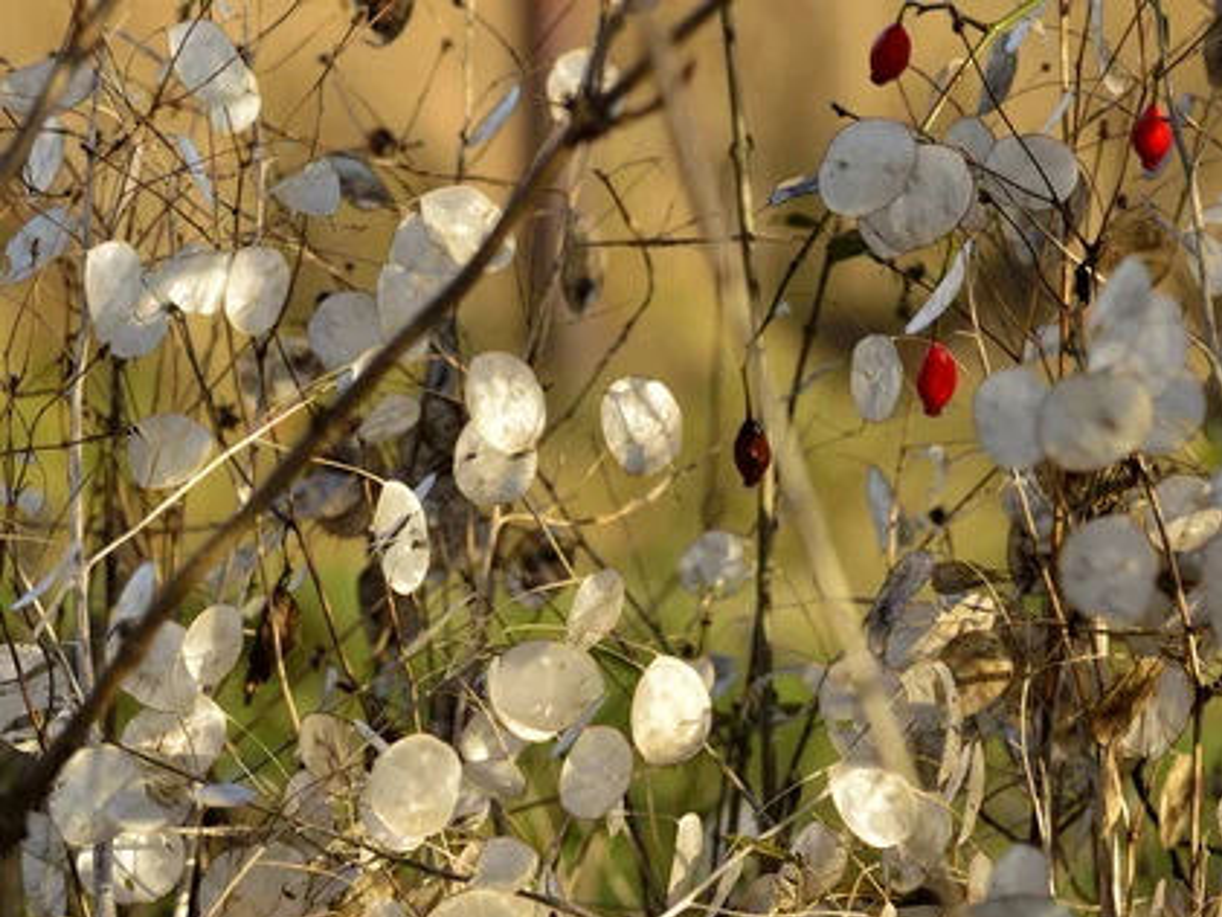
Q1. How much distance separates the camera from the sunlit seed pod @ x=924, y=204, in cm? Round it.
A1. Approximately 114 cm.

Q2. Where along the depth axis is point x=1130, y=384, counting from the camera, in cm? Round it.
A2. Approximately 95 cm.

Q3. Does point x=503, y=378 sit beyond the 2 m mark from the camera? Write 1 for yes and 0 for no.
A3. 0

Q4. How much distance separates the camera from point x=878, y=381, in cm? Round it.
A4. Approximately 122 cm.

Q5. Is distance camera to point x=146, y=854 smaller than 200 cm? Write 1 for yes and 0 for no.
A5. 1

